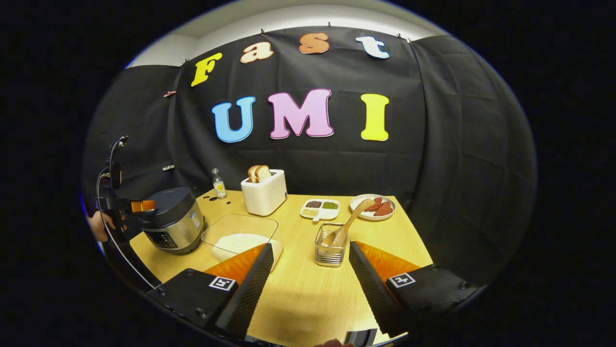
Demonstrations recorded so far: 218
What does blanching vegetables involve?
Brief boiling, then cooling in ice water

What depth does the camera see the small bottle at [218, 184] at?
763 mm

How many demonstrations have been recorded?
218 demonstrations

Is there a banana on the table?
No, there is no banana on the table.

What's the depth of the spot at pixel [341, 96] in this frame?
736 mm

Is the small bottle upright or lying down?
The small bottle is upright.

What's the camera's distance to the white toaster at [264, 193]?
600 mm

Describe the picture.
A fisheye view shows a gripper over a wooden table with a toaster, a cooker, a bottle and food containers, in front of a black backdrop with colorful letters.

